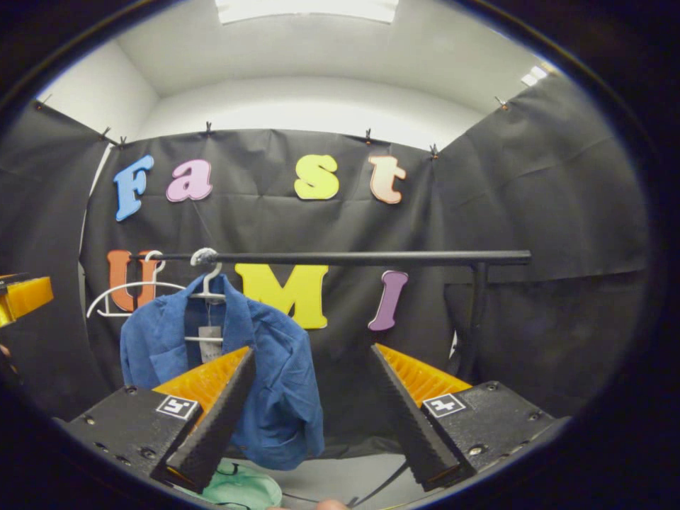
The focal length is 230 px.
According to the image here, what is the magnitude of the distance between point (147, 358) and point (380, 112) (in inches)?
75.10

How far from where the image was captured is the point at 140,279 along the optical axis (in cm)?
62.5

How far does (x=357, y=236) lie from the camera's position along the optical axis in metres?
0.91

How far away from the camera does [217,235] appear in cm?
76.2

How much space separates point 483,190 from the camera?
77.8cm

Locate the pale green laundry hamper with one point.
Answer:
[241,485]

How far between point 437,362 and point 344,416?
52.5cm

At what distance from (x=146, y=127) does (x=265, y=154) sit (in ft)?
4.11

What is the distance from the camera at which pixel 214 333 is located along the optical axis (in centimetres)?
33.3

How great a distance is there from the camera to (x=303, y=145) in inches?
36.64

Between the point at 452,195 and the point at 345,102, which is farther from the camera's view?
the point at 345,102

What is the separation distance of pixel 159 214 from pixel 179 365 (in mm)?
765

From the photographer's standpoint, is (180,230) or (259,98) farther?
(259,98)

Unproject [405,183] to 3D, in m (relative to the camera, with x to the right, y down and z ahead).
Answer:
(0.330, -0.397, 1.039)

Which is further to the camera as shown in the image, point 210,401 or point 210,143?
point 210,143

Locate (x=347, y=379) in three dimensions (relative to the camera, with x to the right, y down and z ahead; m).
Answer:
(0.050, 0.596, 0.837)

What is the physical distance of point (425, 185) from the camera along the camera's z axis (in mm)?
1051

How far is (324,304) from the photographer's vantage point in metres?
0.85
